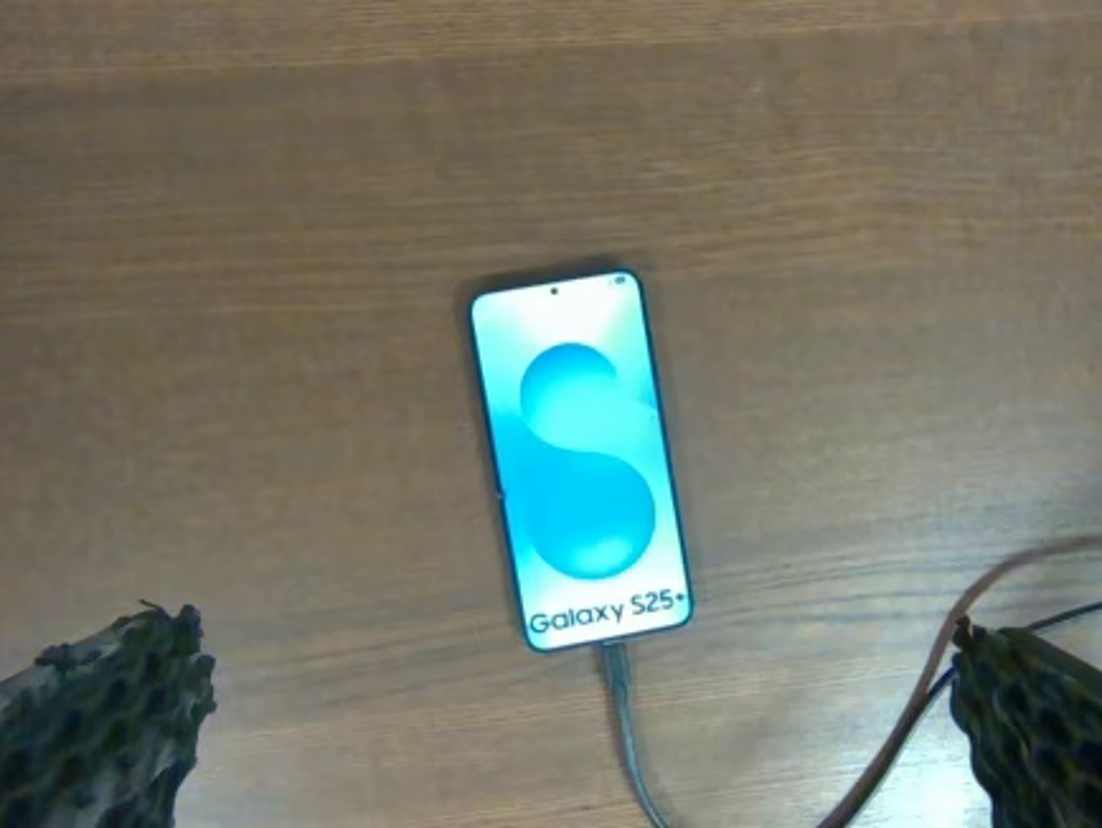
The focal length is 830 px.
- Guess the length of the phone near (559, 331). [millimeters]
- about 156 millimeters
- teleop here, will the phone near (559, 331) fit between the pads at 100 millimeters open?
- yes
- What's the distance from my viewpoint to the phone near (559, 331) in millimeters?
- about 352 millimeters
